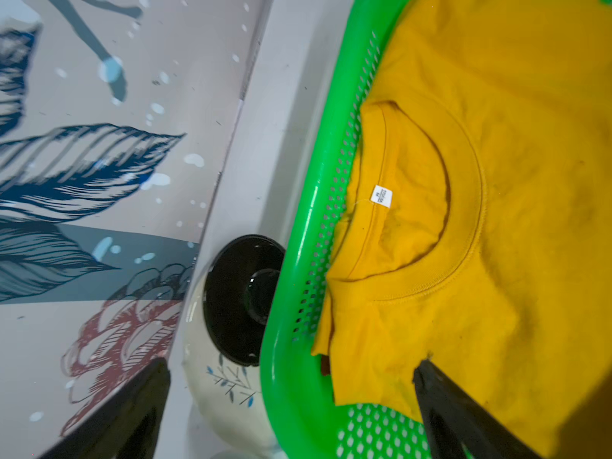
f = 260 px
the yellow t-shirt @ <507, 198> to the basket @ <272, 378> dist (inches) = 8
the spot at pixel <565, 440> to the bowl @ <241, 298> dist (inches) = 11
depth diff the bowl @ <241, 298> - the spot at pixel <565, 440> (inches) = 4
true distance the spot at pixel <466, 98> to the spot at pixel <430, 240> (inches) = 4
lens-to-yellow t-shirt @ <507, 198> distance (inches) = 7
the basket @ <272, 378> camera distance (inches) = 7
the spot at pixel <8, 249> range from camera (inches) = 9
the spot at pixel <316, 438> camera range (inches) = 7
